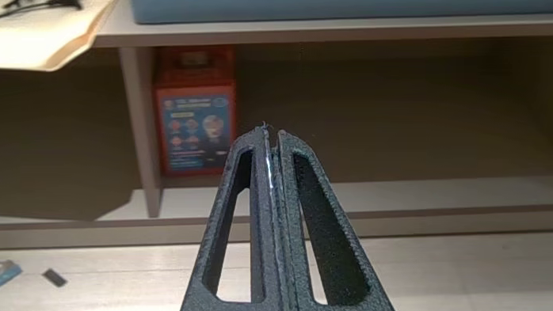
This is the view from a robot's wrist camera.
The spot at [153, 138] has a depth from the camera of 0.835 m.
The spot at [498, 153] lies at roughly 1.052 m from the camera.
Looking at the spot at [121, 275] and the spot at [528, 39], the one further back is the spot at [528, 39].
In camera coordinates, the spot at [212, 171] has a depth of 0.951 m.
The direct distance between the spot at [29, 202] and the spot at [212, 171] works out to 0.335 m.
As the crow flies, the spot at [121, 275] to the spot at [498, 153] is 0.753 m.
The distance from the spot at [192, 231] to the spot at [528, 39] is 0.823 m.
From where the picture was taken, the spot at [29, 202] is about 0.884 m away.
